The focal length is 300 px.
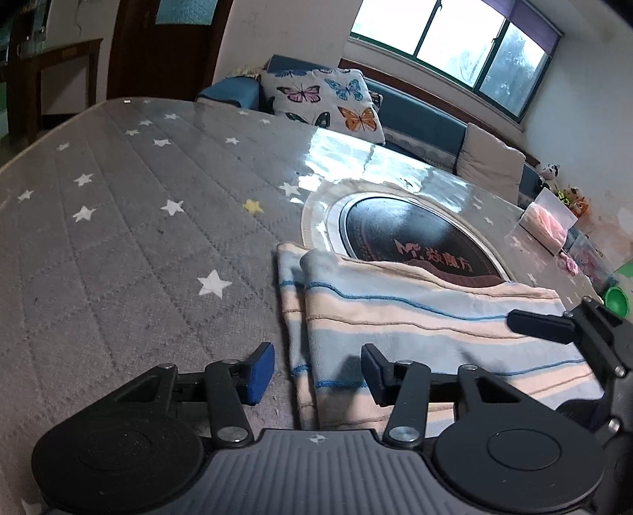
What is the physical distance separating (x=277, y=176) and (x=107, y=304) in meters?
0.241

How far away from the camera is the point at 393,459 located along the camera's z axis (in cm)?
5.4

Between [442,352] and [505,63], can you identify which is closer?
[442,352]

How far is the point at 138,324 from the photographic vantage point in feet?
0.513

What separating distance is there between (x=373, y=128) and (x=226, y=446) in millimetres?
1637

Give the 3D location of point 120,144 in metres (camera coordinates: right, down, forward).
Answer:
(-0.263, -0.180, 0.293)

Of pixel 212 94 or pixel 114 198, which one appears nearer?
pixel 114 198

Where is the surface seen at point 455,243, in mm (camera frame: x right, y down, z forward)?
(186, -50, 369)

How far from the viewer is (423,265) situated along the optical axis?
0.995 ft

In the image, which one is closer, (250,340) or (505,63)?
(250,340)

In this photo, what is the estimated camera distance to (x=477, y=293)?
11.56 inches

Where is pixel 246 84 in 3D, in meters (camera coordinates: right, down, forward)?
(-0.353, -0.951, 1.168)

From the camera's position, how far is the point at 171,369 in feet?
0.295

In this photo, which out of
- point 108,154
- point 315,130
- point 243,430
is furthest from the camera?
point 315,130

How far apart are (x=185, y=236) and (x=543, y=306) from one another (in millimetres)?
435

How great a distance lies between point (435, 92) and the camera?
206.4 centimetres

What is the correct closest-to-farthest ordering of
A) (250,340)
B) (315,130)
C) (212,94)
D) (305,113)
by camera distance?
(250,340)
(315,130)
(212,94)
(305,113)

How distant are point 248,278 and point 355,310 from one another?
0.263ft

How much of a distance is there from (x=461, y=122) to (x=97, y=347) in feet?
7.379

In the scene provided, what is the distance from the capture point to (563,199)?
1709 millimetres

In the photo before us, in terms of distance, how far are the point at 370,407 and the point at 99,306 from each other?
0.181m

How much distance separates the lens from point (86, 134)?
0.291m

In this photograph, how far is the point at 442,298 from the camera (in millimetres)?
258
